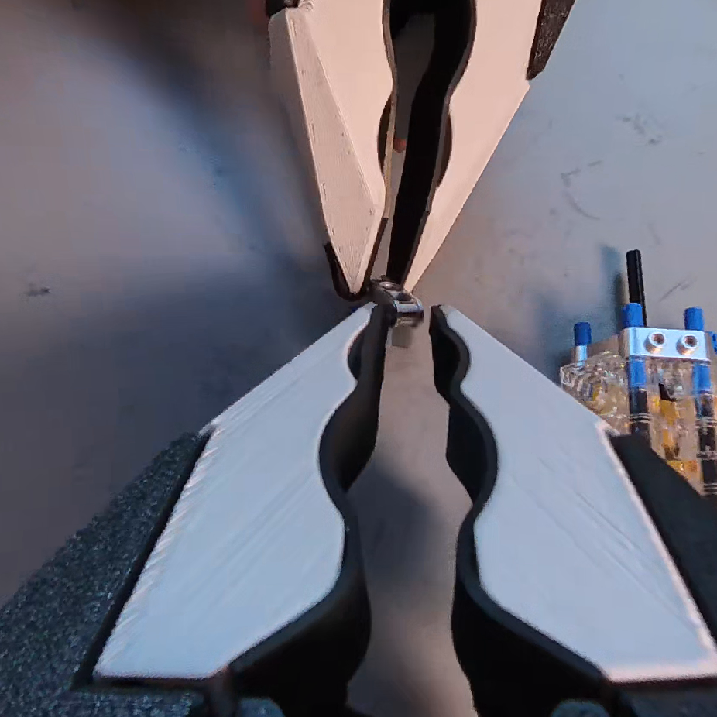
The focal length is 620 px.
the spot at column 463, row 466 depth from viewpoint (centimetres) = 10.6
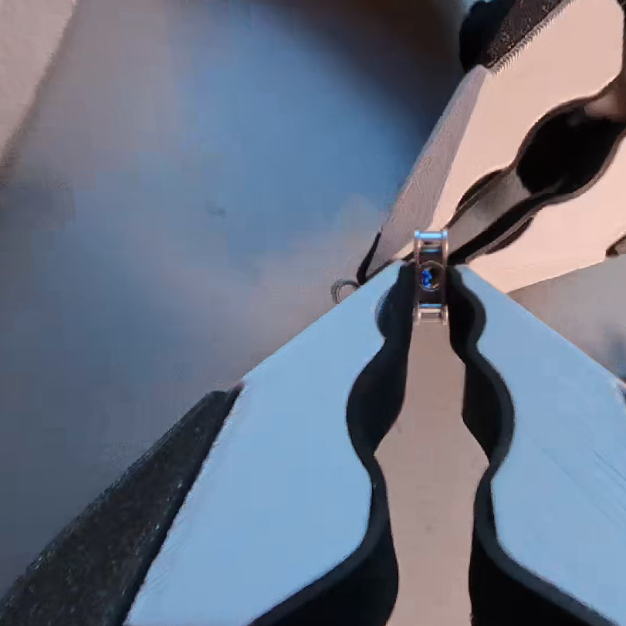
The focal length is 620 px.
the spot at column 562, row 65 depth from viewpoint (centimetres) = 16.0
